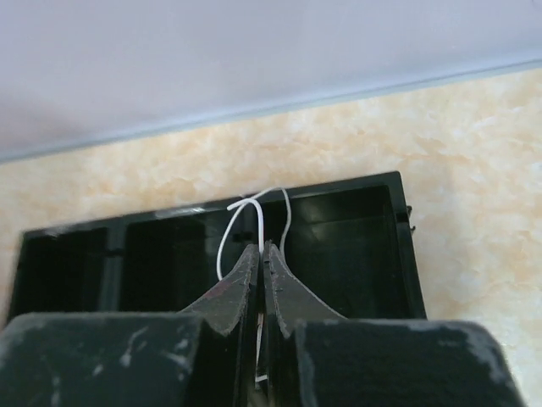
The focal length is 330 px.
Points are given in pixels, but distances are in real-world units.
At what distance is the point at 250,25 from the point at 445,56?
19.2cm

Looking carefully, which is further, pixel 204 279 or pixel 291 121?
pixel 291 121

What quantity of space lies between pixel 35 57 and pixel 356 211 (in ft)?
1.143

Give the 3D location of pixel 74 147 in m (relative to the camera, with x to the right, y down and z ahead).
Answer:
(-0.279, -0.083, 0.468)

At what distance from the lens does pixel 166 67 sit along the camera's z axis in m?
0.341

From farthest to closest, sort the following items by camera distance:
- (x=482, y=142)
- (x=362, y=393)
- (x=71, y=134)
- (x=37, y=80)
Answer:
(x=71, y=134)
(x=37, y=80)
(x=482, y=142)
(x=362, y=393)

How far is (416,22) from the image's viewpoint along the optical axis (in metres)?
0.285

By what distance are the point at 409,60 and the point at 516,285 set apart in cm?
22.6

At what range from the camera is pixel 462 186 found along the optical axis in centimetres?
29.5

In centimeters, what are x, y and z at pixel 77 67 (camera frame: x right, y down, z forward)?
(-20.1, -14.4, 34.0)

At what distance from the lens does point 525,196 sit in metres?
0.277

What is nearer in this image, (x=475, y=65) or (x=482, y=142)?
(x=482, y=142)

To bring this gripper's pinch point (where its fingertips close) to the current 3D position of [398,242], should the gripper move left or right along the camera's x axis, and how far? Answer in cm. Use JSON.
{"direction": "right", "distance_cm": 9.0}

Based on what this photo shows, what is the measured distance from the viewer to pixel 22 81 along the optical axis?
361mm

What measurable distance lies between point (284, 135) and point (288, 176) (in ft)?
0.166

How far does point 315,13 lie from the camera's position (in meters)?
0.279

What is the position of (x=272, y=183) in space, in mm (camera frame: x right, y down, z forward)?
(1, -24, 353)

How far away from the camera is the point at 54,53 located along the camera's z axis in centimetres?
32.3

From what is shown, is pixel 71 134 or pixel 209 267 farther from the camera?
pixel 71 134

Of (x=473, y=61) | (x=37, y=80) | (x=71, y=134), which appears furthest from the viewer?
(x=71, y=134)

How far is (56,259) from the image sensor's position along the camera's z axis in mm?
359

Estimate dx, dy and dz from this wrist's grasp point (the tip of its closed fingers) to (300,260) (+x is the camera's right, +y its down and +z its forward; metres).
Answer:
(0.031, 0.031, 0.165)

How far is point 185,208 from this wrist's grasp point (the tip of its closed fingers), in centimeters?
14.9

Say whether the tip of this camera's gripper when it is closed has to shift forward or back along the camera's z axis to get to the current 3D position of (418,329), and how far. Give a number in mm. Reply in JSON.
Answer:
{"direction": "back", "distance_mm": 116}

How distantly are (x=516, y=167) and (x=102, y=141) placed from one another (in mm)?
481

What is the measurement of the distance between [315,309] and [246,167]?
0.300 m

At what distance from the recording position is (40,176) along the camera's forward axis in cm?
46.8
